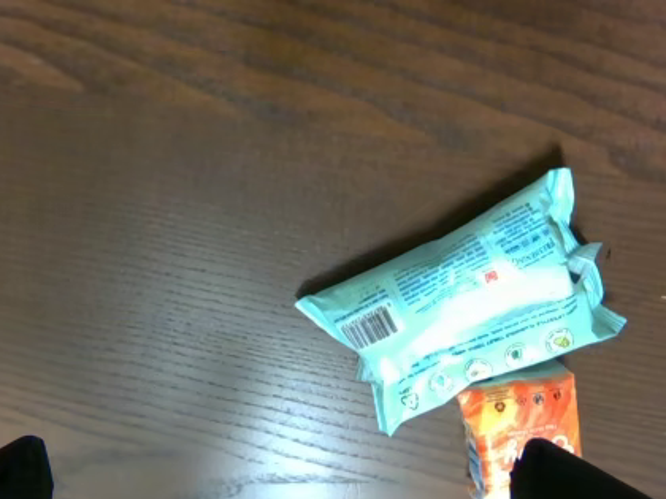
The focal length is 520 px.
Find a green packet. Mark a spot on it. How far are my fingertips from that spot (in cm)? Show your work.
Where the fingertips would meet: at (271, 467), depth ≈ 9.5 cm
Green packet: at (479, 306), depth ≈ 22.9 cm
Forward = object depth - fingertip depth = 22.9 - 9.5 = 13.4 cm
Right of the fingertips ≈ 9.1 cm
Down from the fingertips ≈ -2.4 cm
Total distance = √(forward² + right² + down²) = √(13.4² + 9.1² + (-2.4)²) = 16.4 cm
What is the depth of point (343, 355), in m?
0.265
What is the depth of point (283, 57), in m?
0.228
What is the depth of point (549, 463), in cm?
8.3
